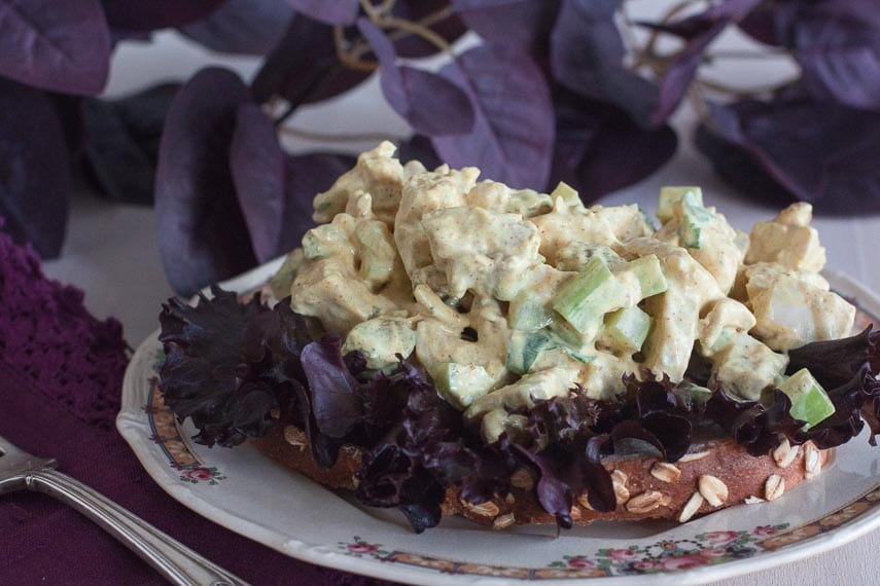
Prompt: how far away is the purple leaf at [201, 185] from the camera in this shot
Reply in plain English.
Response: It's about 52.3cm away.

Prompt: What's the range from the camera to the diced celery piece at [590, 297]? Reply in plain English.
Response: It's about 37.1cm away.

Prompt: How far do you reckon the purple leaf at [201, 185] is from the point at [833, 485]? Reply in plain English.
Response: My estimate is 22.9cm.

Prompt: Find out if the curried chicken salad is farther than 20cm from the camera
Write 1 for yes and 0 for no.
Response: 1

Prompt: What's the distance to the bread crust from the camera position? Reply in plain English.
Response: Close to 37.8cm.

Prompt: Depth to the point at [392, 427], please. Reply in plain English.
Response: 37.1cm.

